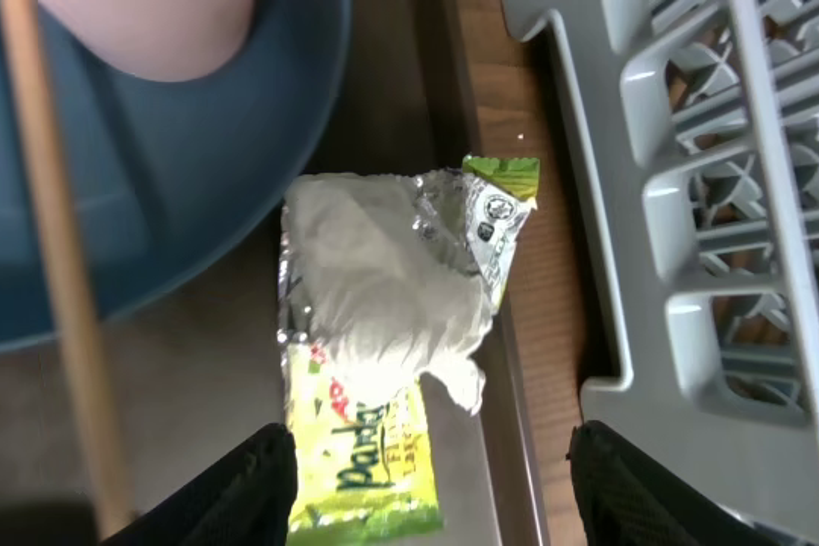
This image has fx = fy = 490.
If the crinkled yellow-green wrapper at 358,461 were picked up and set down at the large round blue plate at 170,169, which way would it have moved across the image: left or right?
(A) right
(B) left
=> (B) left
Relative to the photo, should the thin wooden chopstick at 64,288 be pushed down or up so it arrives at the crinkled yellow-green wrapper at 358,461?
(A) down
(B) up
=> (A) down
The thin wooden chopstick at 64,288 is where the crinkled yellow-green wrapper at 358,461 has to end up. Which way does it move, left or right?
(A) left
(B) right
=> (A) left
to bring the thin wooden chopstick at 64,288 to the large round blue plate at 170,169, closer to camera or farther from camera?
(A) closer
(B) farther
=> (B) farther
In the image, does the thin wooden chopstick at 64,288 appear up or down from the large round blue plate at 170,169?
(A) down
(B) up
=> (A) down
